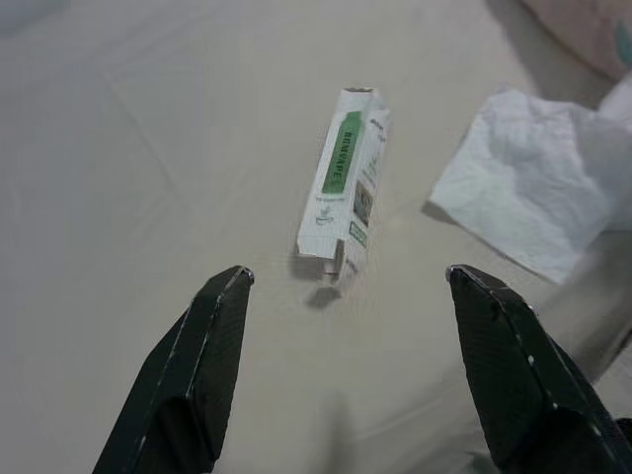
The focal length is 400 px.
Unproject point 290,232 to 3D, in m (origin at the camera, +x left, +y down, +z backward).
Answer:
(0.022, -0.002, -0.295)

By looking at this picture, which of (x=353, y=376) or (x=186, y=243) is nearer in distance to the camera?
(x=353, y=376)

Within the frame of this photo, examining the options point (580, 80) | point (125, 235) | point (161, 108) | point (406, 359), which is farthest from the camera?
point (161, 108)

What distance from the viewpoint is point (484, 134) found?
0.276 m

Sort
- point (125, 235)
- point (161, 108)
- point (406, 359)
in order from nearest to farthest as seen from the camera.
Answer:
1. point (406, 359)
2. point (125, 235)
3. point (161, 108)

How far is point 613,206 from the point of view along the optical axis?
0.776 feet

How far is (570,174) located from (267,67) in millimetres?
293

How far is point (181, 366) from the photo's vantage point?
0.072 m

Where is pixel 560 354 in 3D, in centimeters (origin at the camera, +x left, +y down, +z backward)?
(-4.4, 2.2, -7.4)

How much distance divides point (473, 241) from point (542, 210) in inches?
1.76

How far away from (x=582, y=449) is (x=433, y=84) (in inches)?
12.20

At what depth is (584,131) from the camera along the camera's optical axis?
0.241 metres

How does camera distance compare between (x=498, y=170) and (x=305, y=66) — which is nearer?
(x=498, y=170)

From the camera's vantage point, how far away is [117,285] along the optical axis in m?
0.317

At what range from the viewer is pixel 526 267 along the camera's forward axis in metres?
0.239

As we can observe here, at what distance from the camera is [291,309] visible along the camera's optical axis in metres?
0.265

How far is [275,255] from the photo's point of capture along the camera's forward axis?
28.9cm

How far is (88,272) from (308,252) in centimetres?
20.6

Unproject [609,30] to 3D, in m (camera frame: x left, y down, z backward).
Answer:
(-0.178, -0.127, -0.249)

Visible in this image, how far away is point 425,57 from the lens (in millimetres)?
344

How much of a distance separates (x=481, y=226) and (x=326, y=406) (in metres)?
0.145

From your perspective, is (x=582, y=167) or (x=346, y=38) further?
(x=346, y=38)

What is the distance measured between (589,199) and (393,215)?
0.384 ft
